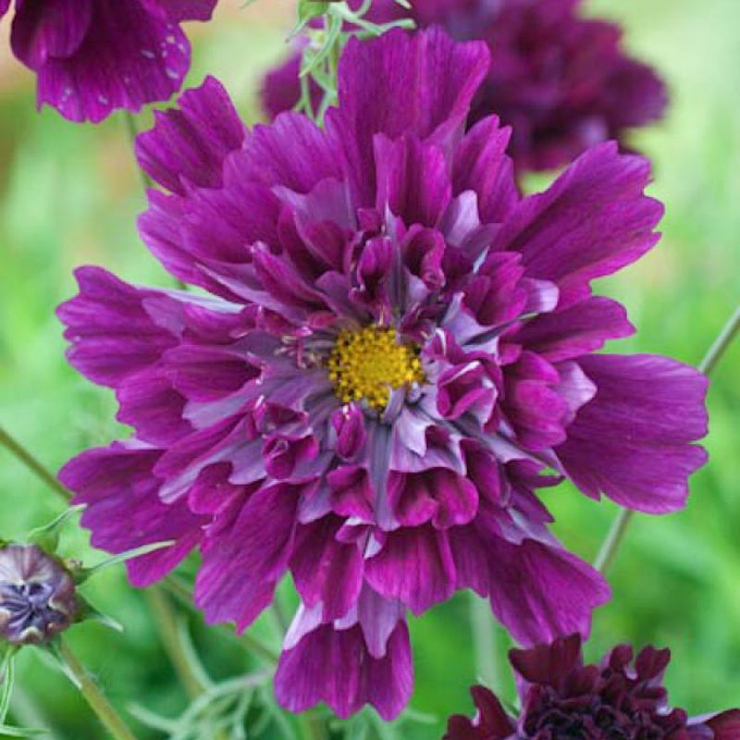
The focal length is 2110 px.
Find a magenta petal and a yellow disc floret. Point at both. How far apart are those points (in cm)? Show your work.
Magenta petal: at (410, 82), depth ~ 23.2 cm
Yellow disc floret: at (372, 365), depth ~ 25.0 cm
Gap across the image ~ 3.1 cm
Depth gap = 25.0 - 23.2 = 1.8 cm
Distance = sqrt(gap across the image**2 + depth gap**2) = sqrt(3.1**2 + 1.8**2) = 3.6 cm
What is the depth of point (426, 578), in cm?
22.1
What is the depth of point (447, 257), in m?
0.232
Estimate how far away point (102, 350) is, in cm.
23.5
